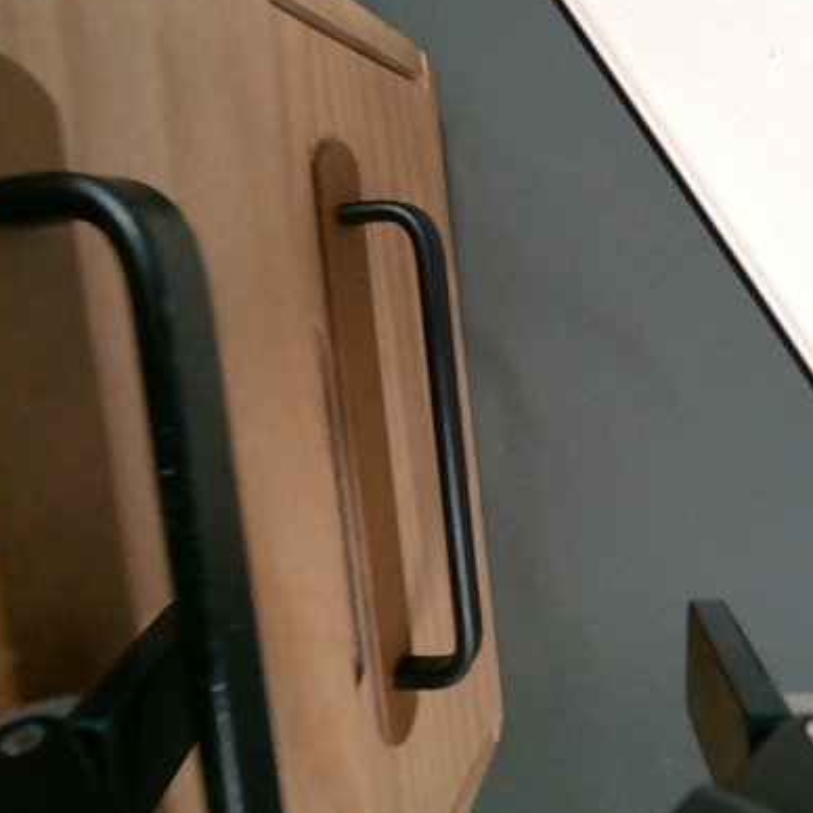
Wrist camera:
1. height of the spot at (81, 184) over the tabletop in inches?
11.5 inches
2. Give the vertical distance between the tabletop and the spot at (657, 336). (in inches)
0.0 inches
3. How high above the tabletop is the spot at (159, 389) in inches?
11.6 inches
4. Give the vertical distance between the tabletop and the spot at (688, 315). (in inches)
0.0 inches
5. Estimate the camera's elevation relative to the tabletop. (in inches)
15.3 inches
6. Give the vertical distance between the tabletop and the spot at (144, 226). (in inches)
11.5 inches
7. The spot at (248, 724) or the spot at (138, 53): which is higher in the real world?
the spot at (248, 724)
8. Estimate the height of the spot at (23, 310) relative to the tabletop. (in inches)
11.2 inches
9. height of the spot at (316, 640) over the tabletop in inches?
7.9 inches
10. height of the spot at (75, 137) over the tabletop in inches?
10.4 inches
